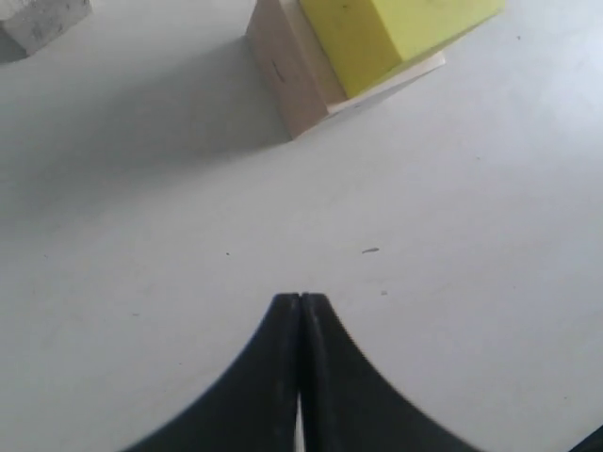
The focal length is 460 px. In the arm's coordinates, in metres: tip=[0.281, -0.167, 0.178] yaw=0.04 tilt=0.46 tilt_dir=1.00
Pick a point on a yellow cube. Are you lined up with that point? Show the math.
Yellow cube: at (371, 40)
Where the gripper would land: (221, 256)
Offset right in the image: about 0.051 m
Offset up in the image: about 0.104 m
Image right, in the arm's axes = (cos(yaw), sin(yaw)) = (cos(0.04), sin(0.04)) = (0.999, 0.040)
Image up, in the arm's axes = (-sin(yaw), cos(yaw)) = (-0.040, 0.999)
Move = offset right * image right + offset up * image up = 0.051 * (0.999, 0.040) + 0.104 * (-0.040, 0.999) = (0.047, 0.106) m
New position = tip + move = (0.281, -0.167) + (0.047, 0.106) = (0.328, -0.061) m
Distance to move = sqrt(0.047^2 + 0.106^2) = 0.116 m
Lined up (within 0.02 m)? 0.116 >= 0.02, so no
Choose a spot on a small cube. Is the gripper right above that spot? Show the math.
Small cube: at (34, 23)
Where the gripper would land: (221, 256)
Offset right in the image: about -0.106 m
Offset up in the image: about 0.134 m
Image right, in the arm's axes = (cos(yaw), sin(yaw)) = (cos(0.04), sin(0.04)) = (0.999, 0.040)
Image up, in the arm's axes = (-sin(yaw), cos(yaw)) = (-0.040, 0.999)
Move = offset right * image right + offset up * image up = -0.106 * (0.999, 0.040) + 0.134 * (-0.040, 0.999) = (-0.111, 0.130) m
New position = tip + move = (0.281, -0.167) + (-0.111, 0.130) = (0.170, -0.037) m
Distance to move = sqrt((-0.111)^2 + 0.130^2) = 0.171 m
Lined up (within 0.02 m)? 0.171 >= 0.02, so no
